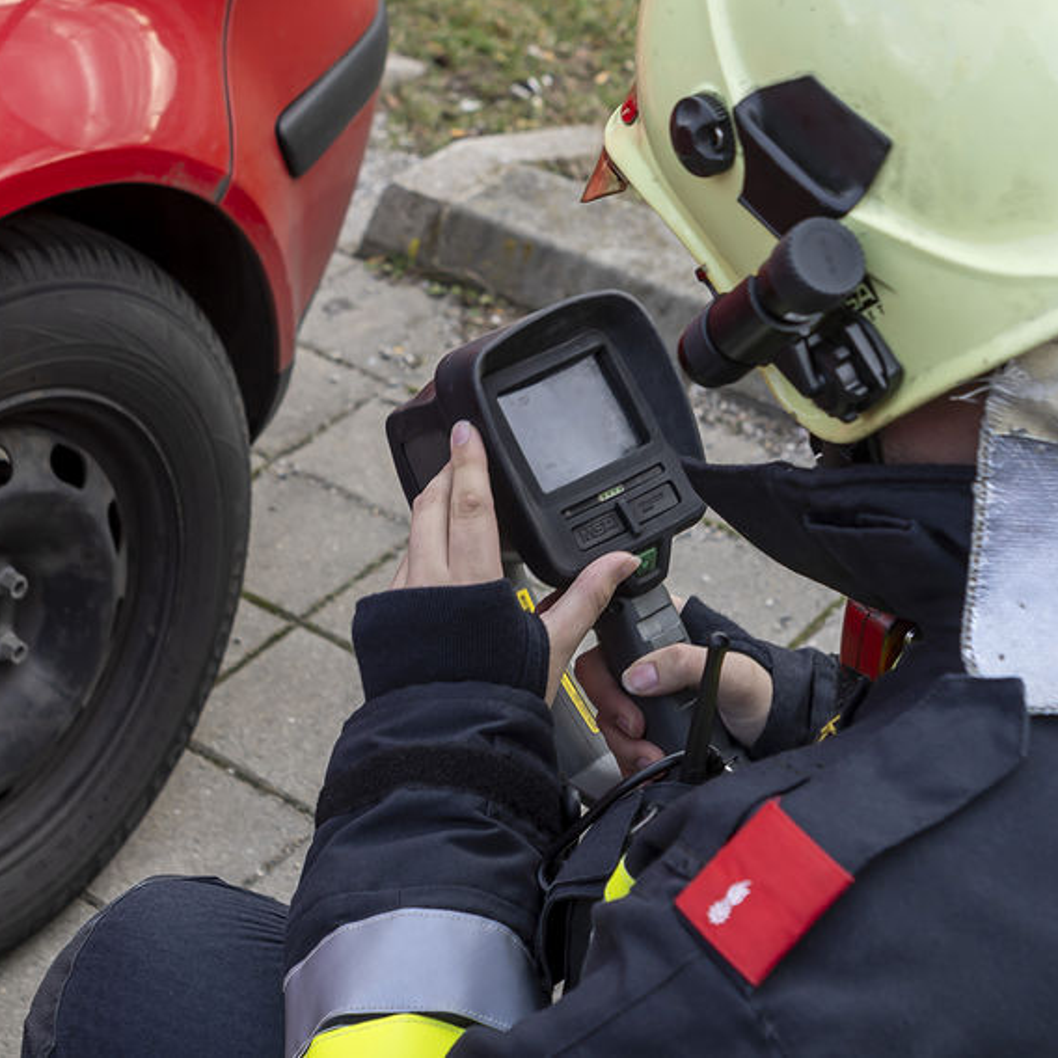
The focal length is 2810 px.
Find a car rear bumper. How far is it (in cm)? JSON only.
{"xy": [300, 108], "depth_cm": 207.2}
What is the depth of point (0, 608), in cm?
192.4
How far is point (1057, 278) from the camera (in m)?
1.41
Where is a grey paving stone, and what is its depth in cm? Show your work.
Pixel: (203, 831)
Endpoints: (92, 883), (297, 809)
Size in the image = √((297 - 92)² + (883 - 809)²) = 218 px
Physical size ≈ 16.9 cm
Depth = focal length · physical size / size in the image = 2810 · 16.9 / 218 = 217.8 cm
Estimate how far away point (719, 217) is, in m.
1.53
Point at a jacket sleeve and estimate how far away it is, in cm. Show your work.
Pixel: (427, 831)
Endpoints: (386, 1051), (475, 585)
Size in the image = √((475 - 386)² + (1051 - 585)²) = 474 px
Physical size ≈ 25.5 cm
Depth = focal length · physical size / size in the image = 2810 · 25.5 / 474 = 151.2 cm
